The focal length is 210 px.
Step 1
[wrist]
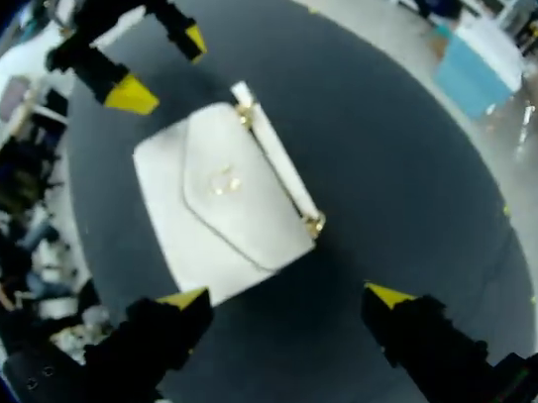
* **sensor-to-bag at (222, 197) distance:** 19.4 centimetres
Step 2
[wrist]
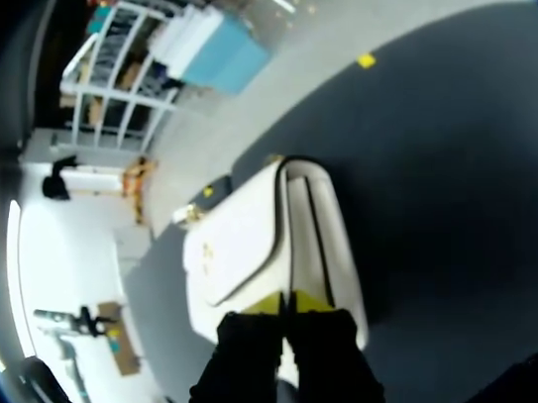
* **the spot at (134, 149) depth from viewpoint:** 328.8 centimetres
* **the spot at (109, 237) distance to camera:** 242.7 centimetres
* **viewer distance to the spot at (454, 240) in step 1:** 20.3 centimetres
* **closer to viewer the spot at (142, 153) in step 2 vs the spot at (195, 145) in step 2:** the spot at (195, 145) in step 2
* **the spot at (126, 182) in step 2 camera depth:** 291.3 centimetres
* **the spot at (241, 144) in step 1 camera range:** 20.7 centimetres
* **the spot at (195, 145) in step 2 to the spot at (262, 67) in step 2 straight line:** 97.7 centimetres
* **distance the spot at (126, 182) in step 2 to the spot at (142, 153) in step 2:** 67.8 centimetres
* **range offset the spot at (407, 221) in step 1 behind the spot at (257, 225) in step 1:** 3.5 centimetres
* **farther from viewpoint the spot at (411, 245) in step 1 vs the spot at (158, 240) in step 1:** the spot at (158, 240) in step 1
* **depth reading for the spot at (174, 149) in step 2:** 235.5 centimetres
